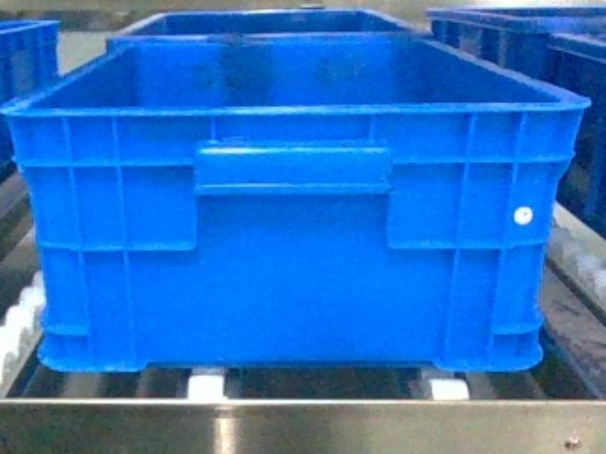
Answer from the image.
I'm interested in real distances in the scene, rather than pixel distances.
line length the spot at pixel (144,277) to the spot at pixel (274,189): 10 cm
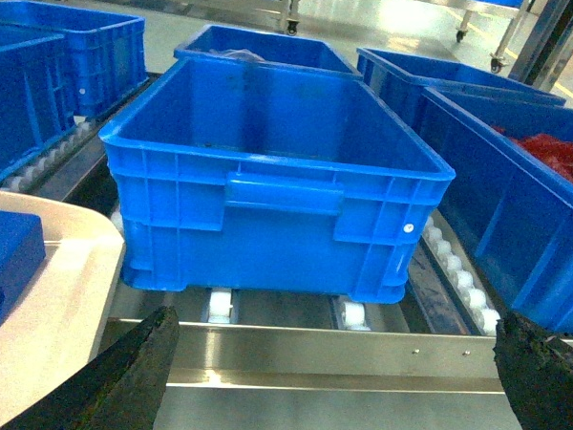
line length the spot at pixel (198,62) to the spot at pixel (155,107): 27 cm
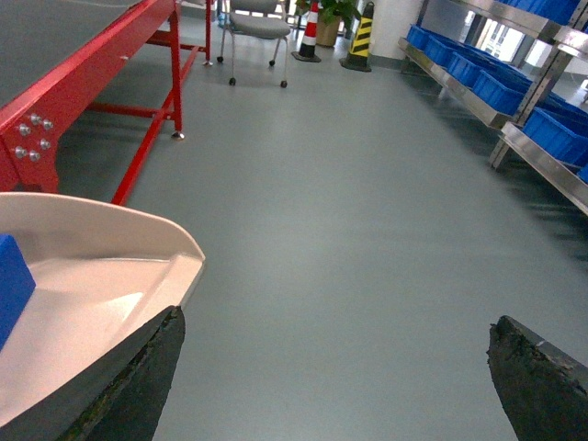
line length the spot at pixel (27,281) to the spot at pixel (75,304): 3 cm
